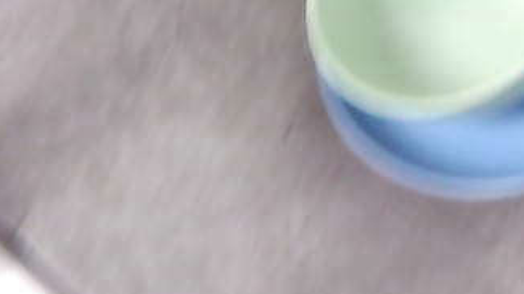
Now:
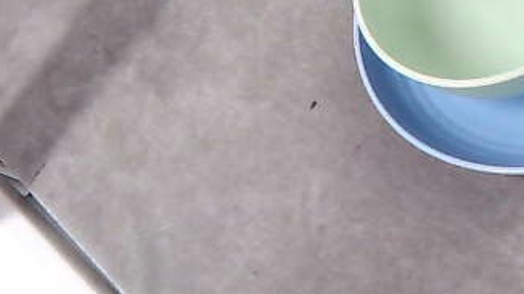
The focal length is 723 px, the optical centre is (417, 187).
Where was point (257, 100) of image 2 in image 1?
[232, 133]
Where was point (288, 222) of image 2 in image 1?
[272, 255]
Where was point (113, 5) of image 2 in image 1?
[81, 48]
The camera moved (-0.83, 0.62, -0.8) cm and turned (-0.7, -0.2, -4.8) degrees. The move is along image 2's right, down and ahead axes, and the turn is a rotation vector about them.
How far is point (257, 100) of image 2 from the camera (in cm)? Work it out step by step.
In image 1: (232, 133)
Lens distortion: small
Without the rotation = (232, 133) rotated by (0.7, 0.2, 4.8) degrees = (240, 109)
Disparity in x = 240 − 257 = -17 px
Pixels from centre = 240 − 417 = -177 px
Depth = (focal length × move right − pixels from centre × move ahead) / disparity = (723 × (-0.83) − (-177) × (-0.8)) / (-17) = (-600.09 − 141.6) / (-17) = -741.69 / (-17) = 43.6 cm
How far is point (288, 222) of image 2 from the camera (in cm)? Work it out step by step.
In image 1: (272, 255)
Lens distortion: small
Without the rotation = (272, 255) rotated by (0.7, 0.2, 4.8) degrees = (270, 234)
Disparity in x = 270 − 288 = -18 px
Pixels from centre = 270 − 417 = -147 px
Depth = (focal length × move right − pixels from centre × move ahead) / disparity = (723 × (-0.83) − (-147) × (-0.8)) / (-18) = (-600.09 − 117.6) / (-18) = -717.69 / (-18) = 39.9 cm
